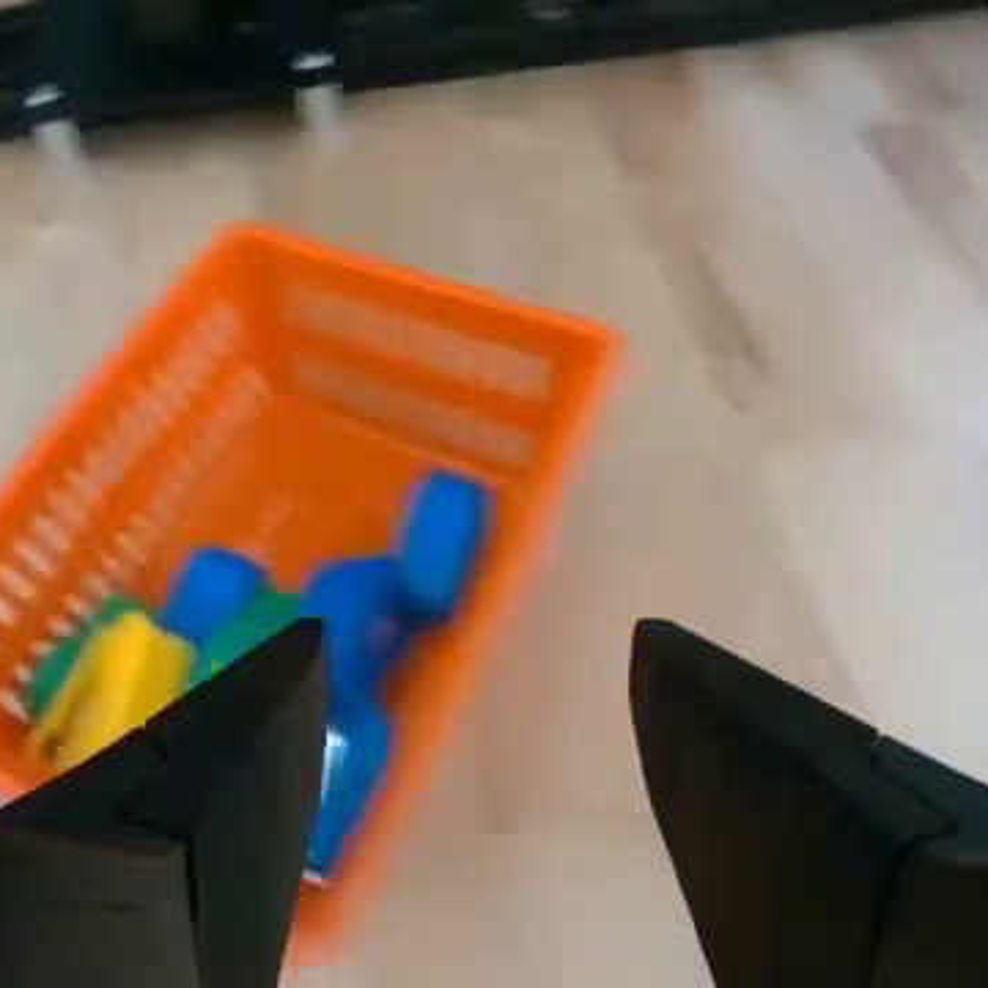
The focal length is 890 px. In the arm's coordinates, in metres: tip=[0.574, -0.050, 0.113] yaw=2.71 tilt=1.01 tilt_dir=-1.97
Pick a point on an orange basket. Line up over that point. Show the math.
Orange basket: at (322, 371)
Where the gripper would land: (470, 898)
Offset right in the image: about -0.037 m
Offset up in the image: about 0.143 m
Image right, in the arm's axes = (cos(yaw), sin(yaw)) = (cos(2.71), sin(2.71)) = (-0.908, 0.418)
Image up, in the arm's axes = (-sin(yaw), cos(yaw)) = (-0.418, -0.908)
Move = offset right * image right + offset up * image up = -0.037 * (-0.908, 0.418) + 0.143 * (-0.418, -0.908) = (-0.026, -0.145) m
New position = tip + move = (0.574, -0.050) + (-0.026, -0.145) = (0.548, -0.195) m
Length of the move = sqrt((-0.026)^2 + (-0.145)^2) = 0.147 m
Lined up to begin with (within 0.02 m)? 0.147 >= 0.02, so no
